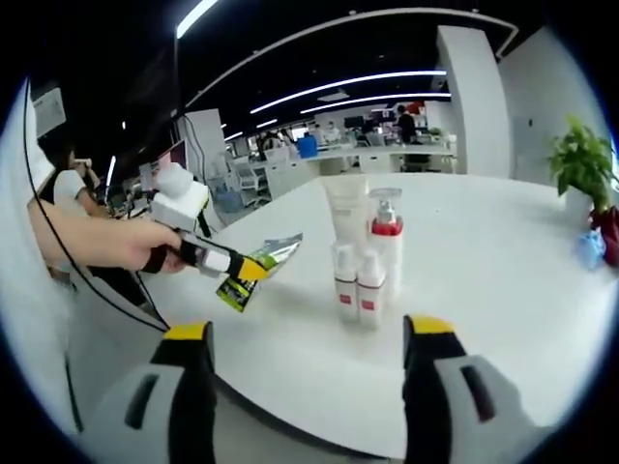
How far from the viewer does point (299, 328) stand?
0.268 metres

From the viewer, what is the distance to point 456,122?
6.333ft

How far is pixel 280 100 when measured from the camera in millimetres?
4212

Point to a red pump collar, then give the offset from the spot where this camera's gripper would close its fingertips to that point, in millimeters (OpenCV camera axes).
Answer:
(387, 228), offset (81, -58, 97)

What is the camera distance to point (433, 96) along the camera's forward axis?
3.607 meters

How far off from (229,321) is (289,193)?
805 mm

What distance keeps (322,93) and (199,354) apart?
18.919 ft

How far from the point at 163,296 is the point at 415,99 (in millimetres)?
5941

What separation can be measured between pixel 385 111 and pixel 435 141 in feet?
5.457

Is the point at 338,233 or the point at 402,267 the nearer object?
the point at 338,233

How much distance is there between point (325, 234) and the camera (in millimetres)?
524

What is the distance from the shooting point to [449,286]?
10.36 inches

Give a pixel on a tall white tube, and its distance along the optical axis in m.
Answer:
[345,215], 0.252 m

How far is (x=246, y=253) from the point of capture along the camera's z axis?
0.514m

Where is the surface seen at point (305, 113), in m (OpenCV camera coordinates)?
(-0.081, -3.309, 5.044)

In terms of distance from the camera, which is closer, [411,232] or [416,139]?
[411,232]

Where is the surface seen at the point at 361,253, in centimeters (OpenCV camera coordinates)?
(5.7, 2.5, 21.0)

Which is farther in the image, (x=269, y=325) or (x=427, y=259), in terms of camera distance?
(x=427, y=259)

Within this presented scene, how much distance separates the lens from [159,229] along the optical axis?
0.621 ft
